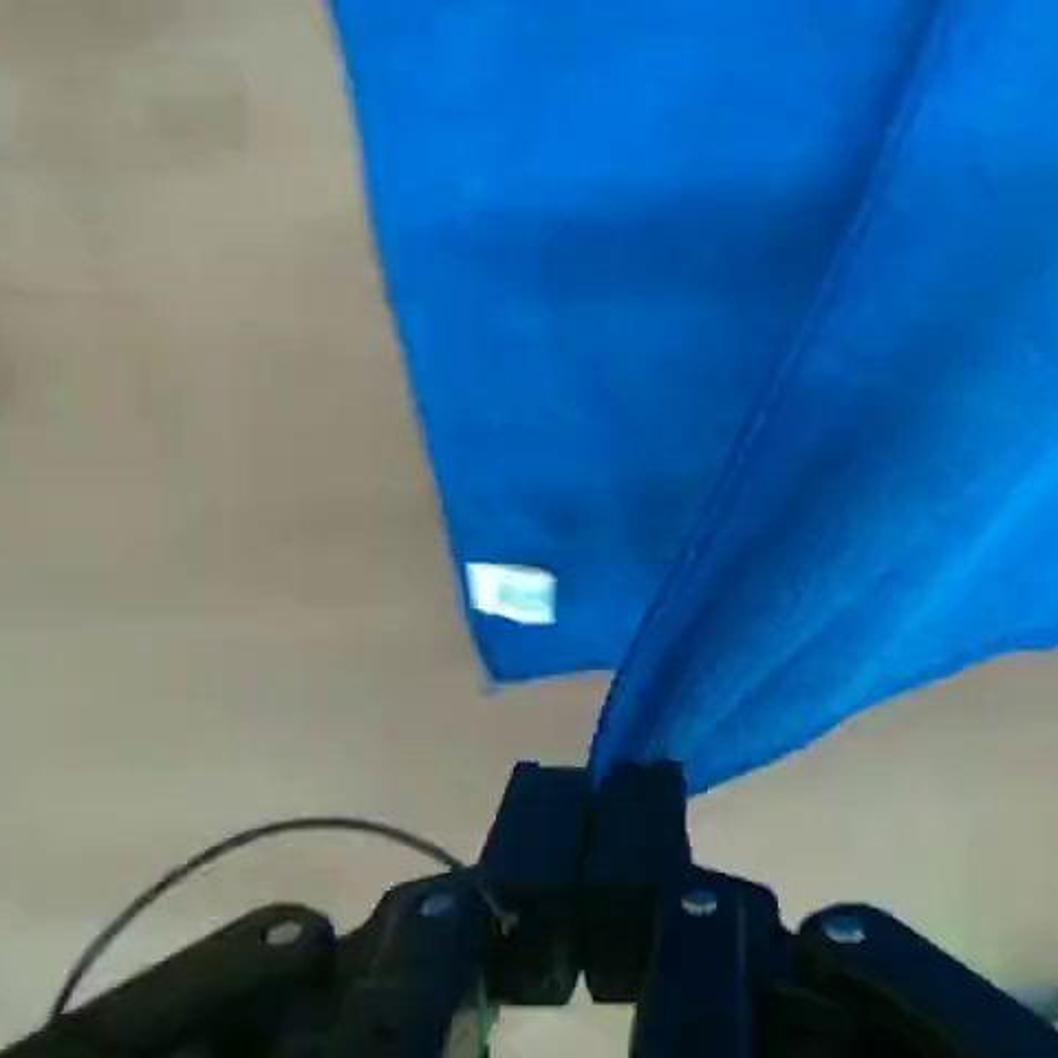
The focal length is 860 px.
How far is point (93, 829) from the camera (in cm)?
44.5
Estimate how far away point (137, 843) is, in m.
0.448
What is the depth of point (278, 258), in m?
0.294
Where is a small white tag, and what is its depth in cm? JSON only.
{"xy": [521, 594], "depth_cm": 34.8}
